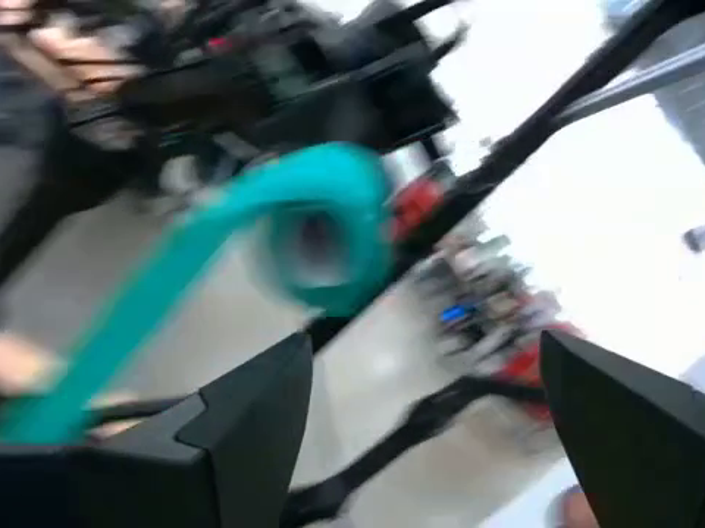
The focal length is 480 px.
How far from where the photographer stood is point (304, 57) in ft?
0.864

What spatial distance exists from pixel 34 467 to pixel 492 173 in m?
0.594

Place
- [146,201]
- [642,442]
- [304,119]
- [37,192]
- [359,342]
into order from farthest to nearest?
1. [359,342]
2. [146,201]
3. [37,192]
4. [304,119]
5. [642,442]

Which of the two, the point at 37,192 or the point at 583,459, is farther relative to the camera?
the point at 37,192

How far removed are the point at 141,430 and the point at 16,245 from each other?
23.11 inches

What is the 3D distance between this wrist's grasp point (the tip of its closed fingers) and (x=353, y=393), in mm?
3475

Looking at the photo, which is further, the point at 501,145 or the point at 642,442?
the point at 501,145

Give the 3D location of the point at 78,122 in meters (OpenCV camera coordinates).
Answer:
(-0.275, -0.143, 0.489)

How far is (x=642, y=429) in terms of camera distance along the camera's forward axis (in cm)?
6.6

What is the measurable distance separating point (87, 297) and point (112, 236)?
585 mm

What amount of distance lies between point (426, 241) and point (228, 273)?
9.852ft

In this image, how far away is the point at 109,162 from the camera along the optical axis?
1.632 feet

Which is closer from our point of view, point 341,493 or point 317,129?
point 317,129

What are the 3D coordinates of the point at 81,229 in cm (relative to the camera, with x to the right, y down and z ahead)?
(-143.3, -18.3, 257.7)

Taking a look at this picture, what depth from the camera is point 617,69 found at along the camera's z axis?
550 millimetres

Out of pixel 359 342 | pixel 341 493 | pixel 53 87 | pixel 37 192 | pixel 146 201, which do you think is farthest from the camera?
pixel 359 342

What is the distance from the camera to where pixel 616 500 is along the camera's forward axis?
0.238 ft

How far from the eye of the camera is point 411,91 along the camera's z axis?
283 millimetres

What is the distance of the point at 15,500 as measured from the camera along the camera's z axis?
0.036m

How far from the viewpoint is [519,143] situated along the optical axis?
1.880 ft

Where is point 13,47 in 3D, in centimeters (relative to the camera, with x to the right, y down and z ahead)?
(-109.2, -70.0, 158.1)

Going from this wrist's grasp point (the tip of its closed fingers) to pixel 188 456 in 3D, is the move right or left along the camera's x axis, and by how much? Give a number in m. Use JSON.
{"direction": "left", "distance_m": 0.034}

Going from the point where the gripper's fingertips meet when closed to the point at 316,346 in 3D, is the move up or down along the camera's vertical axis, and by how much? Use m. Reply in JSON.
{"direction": "down", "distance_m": 0.090}

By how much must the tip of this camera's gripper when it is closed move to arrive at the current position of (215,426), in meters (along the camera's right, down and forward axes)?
(-0.033, 0.001, -0.046)

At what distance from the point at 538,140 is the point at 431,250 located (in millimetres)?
188

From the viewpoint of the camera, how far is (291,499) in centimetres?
83.2

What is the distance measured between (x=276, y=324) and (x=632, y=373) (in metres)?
3.399
